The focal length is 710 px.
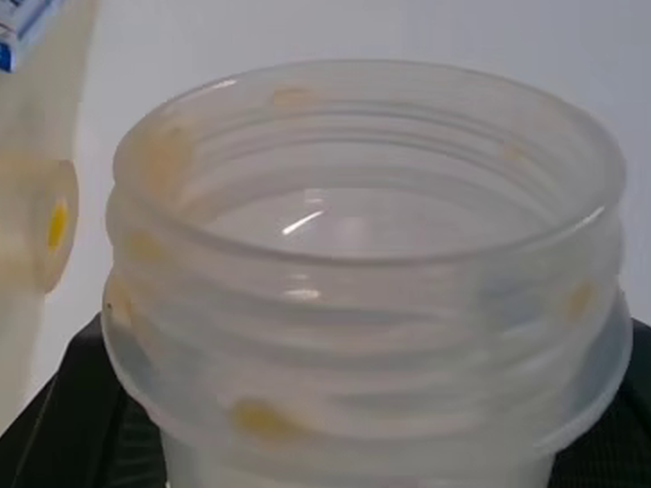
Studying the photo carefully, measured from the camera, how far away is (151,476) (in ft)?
0.238

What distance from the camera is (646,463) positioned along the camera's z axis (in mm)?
69

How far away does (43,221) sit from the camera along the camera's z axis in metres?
0.477

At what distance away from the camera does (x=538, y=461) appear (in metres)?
0.076

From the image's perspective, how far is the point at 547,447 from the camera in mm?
72

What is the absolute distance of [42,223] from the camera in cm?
47.4

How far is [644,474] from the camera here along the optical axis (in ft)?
0.226
